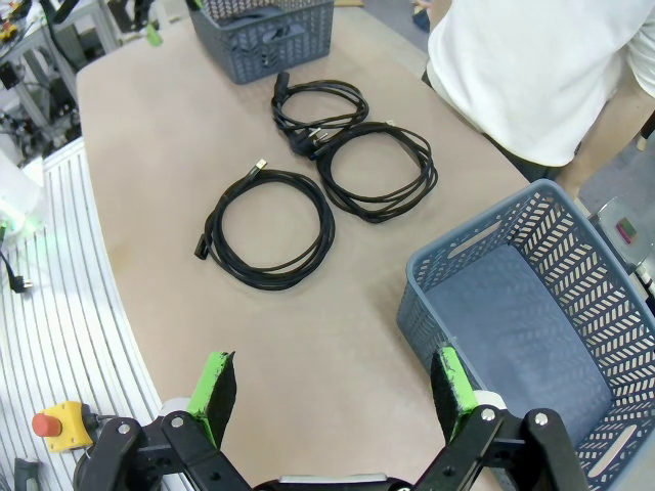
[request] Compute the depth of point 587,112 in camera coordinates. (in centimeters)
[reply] about 43.9 cm
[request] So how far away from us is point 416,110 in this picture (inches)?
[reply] about 23.0 in
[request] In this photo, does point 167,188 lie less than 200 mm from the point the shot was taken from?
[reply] nope
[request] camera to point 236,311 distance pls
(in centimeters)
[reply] about 42.5 cm
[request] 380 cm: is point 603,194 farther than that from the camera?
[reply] nope
